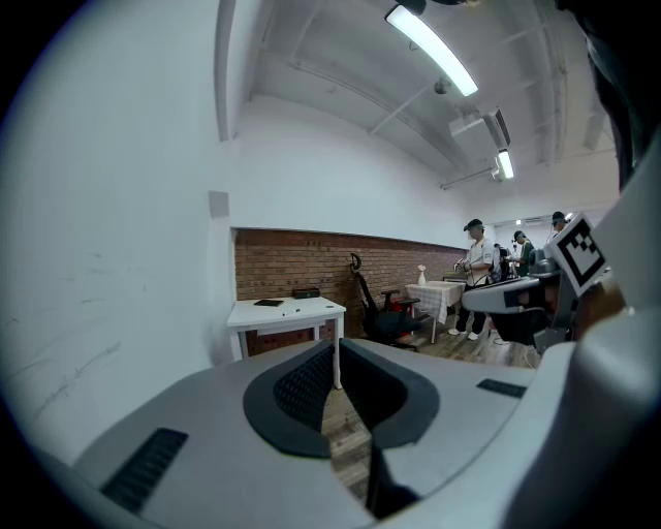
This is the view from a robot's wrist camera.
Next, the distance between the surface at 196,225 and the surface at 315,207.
1.067 m
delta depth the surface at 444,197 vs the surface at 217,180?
2.000 m
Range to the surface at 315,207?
1.538 m
